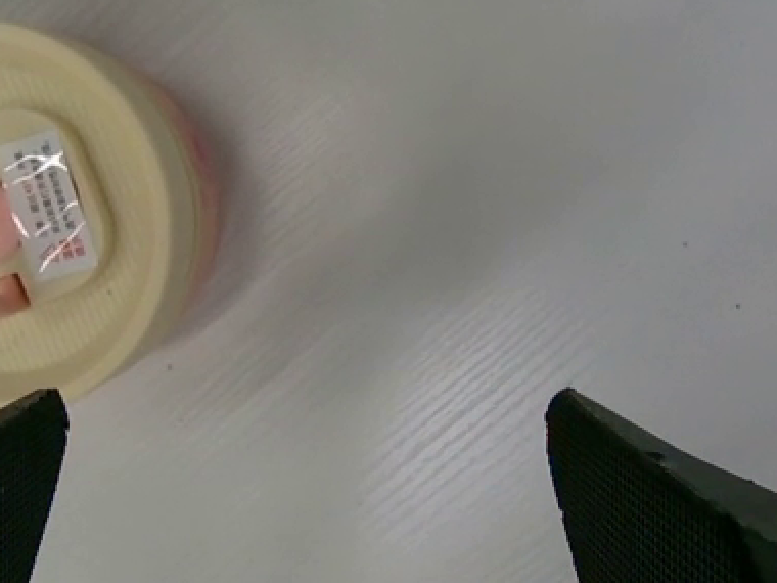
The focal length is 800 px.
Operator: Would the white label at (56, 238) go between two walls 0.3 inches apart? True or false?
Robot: False
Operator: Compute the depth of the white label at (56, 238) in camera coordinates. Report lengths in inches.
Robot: 9.0 inches
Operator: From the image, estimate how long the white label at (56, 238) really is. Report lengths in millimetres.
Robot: 40 millimetres
